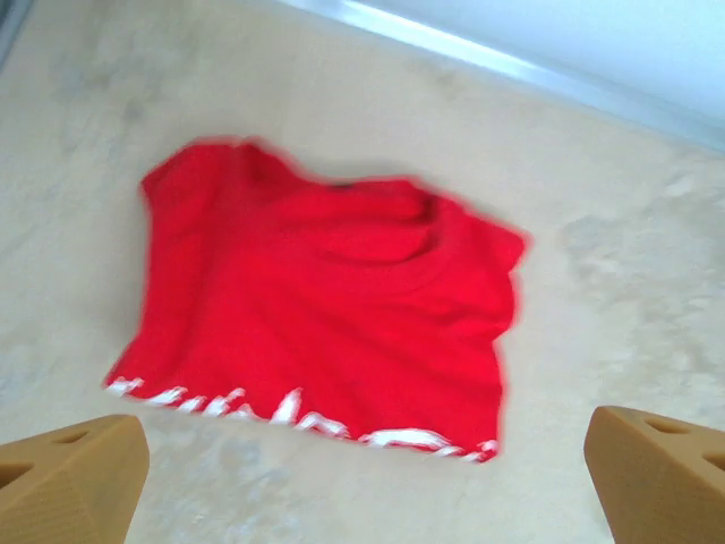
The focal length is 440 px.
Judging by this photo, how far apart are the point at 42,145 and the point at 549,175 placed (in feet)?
1.332

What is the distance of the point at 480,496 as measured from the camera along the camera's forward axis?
0.311 meters

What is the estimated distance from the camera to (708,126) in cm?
48.0

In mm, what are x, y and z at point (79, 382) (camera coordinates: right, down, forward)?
(-170, 69, 268)

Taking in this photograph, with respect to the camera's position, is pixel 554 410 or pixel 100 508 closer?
pixel 100 508

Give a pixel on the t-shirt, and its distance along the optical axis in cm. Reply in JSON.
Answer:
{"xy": [329, 306], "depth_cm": 27.5}

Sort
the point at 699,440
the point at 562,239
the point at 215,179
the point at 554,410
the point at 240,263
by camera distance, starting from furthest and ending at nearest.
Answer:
the point at 562,239 > the point at 554,410 > the point at 215,179 > the point at 240,263 > the point at 699,440

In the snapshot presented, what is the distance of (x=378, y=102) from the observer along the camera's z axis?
0.376 metres

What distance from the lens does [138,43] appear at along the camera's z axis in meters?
0.335

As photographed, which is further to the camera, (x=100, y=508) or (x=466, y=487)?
(x=466, y=487)

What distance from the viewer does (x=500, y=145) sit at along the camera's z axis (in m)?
0.398

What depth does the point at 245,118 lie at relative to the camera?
1.120 ft

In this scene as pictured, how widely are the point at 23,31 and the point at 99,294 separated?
0.667 feet

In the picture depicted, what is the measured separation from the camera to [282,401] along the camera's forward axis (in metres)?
0.260

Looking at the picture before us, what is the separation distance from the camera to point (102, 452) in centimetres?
8.0

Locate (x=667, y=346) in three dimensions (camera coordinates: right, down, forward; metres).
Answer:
(0.275, 0.068, 0.388)

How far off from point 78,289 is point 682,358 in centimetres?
48.5

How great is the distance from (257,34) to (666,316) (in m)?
0.435
